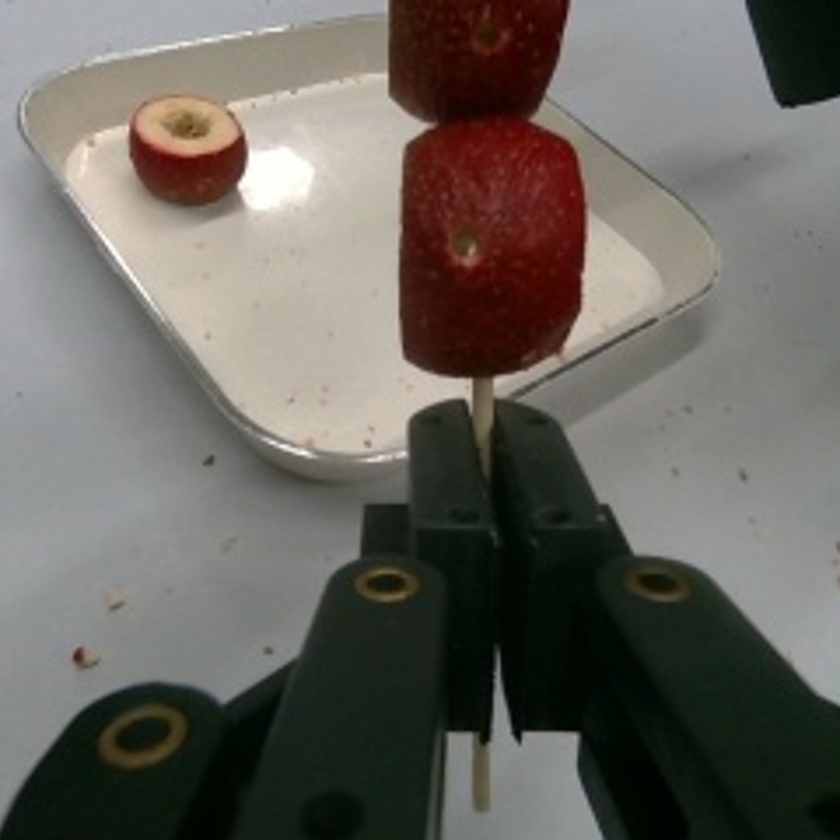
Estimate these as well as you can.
Prompt: Judging by the image, how wide do you think the fruit at pixel <495, 218> is (cm)? Round it.
Response: 2 centimetres wide.

Prompt: Is the fruit at pixel <495, 218> farther from the camera than the tray, or is it the other way around?
Response: The tray, it's more distant.

